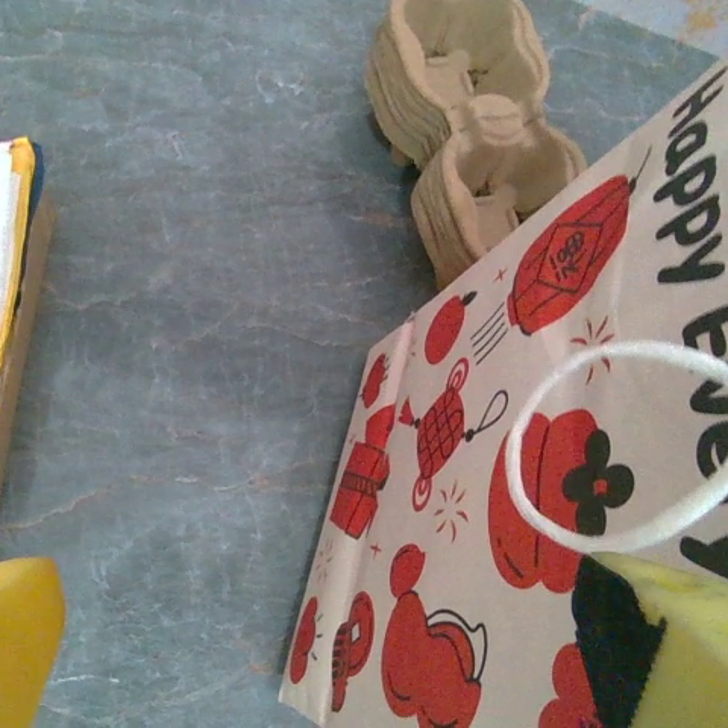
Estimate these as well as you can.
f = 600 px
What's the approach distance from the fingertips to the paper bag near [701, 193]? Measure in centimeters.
7.9 centimeters.

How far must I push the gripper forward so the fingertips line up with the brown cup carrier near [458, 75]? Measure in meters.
0.407 meters.

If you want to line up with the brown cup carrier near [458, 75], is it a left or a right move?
Right.

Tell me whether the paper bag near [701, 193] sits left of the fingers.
Nope.

